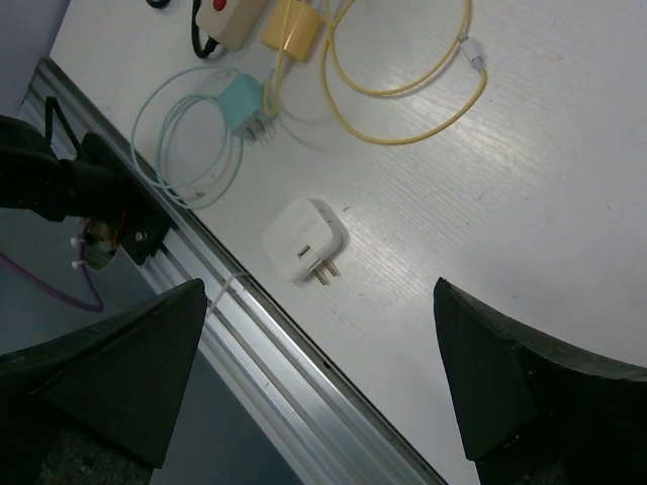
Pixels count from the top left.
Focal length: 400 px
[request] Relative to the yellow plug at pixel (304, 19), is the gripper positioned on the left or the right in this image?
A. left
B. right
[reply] B.
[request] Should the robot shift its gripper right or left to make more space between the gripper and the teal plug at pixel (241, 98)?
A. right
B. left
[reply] A.
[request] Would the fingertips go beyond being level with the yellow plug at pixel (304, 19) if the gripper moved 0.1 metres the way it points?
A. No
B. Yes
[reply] A.
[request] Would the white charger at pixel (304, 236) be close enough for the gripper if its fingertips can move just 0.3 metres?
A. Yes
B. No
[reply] A.
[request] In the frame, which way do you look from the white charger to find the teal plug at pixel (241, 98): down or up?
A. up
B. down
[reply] A.
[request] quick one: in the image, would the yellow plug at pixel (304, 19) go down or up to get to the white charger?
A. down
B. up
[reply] A.
